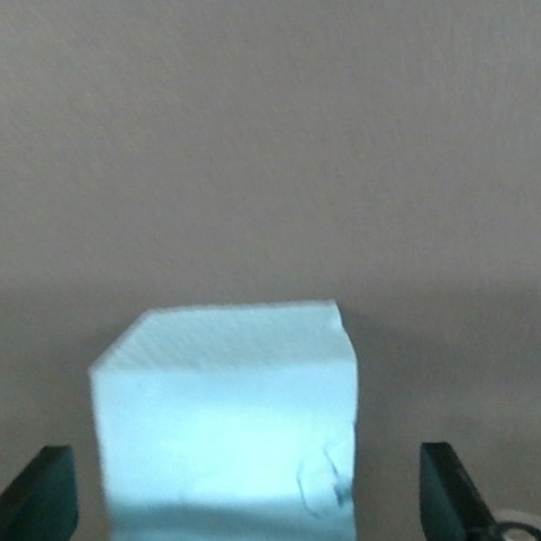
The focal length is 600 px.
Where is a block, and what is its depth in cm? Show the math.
Location: (226, 404)
Edge pixels: (101, 468), (353, 457)
Size in the image = √((353 - 101)² + (468 - 457)²) = 252 px
Physical size ≈ 5.7 cm
Depth = focal length · physical size / size in the image = 600 · 5.7 / 252 = 13.6 cm
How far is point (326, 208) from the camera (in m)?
0.19
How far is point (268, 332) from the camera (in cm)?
16.2
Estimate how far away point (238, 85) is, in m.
0.18
